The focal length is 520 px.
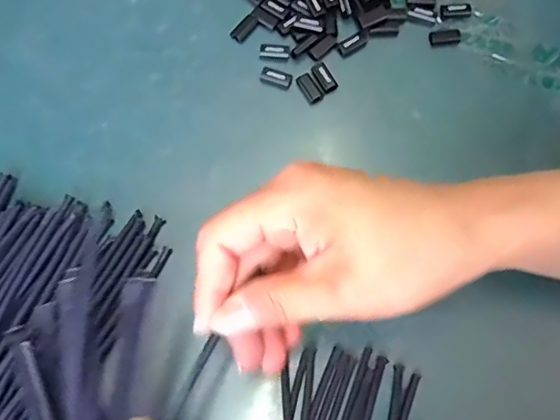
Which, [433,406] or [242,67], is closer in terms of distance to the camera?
[433,406]

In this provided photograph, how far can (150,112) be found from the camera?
1.090 feet

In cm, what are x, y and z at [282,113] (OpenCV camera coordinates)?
(0.2, -6.2, 33.4)

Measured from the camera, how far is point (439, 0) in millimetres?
355

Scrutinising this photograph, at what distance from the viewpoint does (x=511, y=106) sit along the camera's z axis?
0.33 meters

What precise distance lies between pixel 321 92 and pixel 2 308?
0.726 ft

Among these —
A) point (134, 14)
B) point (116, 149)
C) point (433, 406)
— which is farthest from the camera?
point (134, 14)

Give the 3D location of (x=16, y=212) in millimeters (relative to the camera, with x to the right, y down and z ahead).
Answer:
(-152, 1, 305)

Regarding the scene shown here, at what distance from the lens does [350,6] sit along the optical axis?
1.141 feet

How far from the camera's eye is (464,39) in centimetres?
34.7

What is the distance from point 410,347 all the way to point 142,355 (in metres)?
0.14

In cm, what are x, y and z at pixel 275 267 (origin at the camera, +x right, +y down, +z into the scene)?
(-0.2, 2.5, 22.6)

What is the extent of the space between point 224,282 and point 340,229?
0.175 feet

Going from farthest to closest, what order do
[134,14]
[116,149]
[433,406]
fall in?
1. [134,14]
2. [116,149]
3. [433,406]

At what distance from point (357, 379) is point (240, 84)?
0.636 ft

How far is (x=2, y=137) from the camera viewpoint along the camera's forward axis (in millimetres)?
323

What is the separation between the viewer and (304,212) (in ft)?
0.66

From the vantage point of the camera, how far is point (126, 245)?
0.972 feet

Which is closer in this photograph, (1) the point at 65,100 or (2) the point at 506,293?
(2) the point at 506,293

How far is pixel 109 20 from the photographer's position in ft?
1.17

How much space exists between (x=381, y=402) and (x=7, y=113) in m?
0.28

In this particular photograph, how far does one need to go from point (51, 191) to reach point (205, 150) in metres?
0.09
